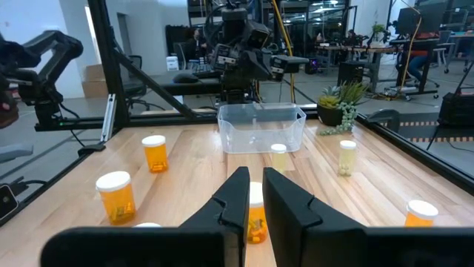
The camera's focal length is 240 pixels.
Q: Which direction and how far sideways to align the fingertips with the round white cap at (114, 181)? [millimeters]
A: left 178 mm
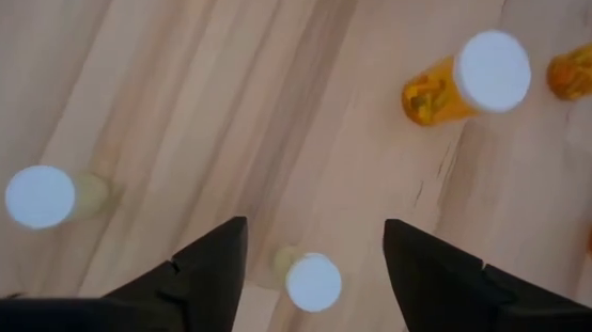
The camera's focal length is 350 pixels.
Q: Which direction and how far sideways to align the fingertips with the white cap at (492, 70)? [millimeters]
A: right 101 mm
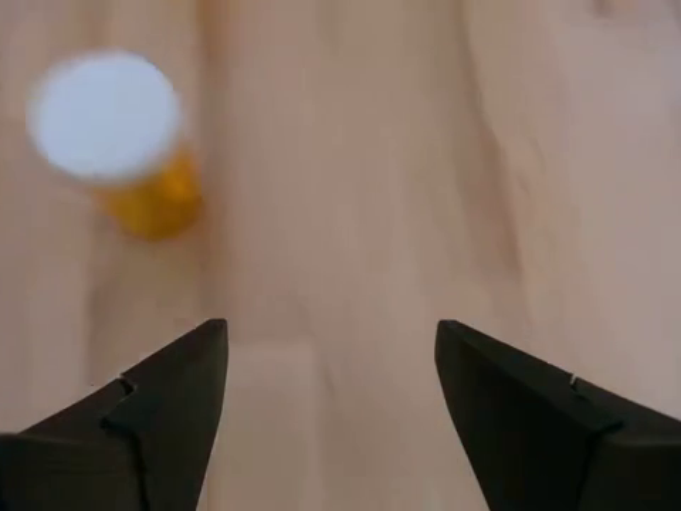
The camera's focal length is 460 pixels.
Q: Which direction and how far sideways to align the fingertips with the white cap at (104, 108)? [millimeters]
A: left 67 mm
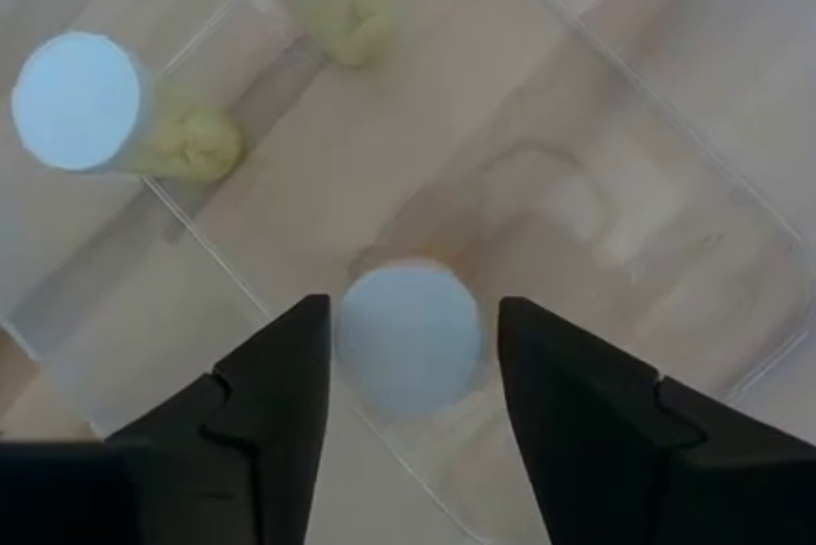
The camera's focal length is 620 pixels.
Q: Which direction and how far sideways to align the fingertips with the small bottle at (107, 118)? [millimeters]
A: left 59 mm
